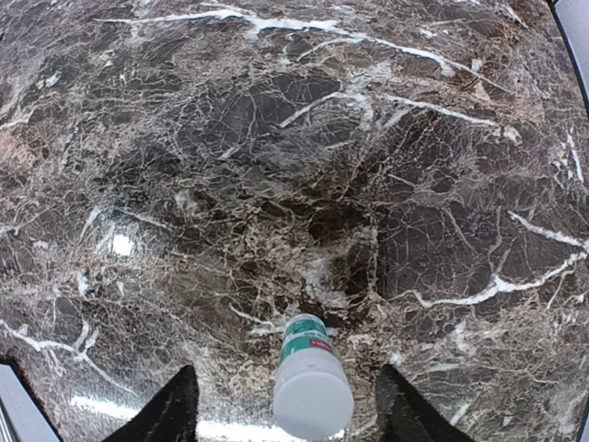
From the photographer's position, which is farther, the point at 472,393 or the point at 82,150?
the point at 82,150

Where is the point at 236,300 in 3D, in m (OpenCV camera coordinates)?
(-0.027, 0.043, 0.168)

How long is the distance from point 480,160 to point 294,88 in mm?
126

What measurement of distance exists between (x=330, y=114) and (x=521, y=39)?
0.19 metres

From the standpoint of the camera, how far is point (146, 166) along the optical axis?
0.18 metres

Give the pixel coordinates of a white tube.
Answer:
[311, 387]

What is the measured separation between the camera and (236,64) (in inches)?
7.17

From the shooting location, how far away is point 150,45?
0.19m

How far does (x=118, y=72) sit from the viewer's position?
0.18 metres

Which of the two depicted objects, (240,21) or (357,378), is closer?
(357,378)

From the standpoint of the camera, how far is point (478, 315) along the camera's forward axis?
16.3cm

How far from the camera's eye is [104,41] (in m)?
0.19

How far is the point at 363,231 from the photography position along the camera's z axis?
0.558ft

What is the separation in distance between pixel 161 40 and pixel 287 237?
0.16 m

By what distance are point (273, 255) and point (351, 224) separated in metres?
0.04

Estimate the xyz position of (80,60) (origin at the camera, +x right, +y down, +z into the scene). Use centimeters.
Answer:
(-16.0, -12.6, 18.8)

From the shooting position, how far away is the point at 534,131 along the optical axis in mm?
174
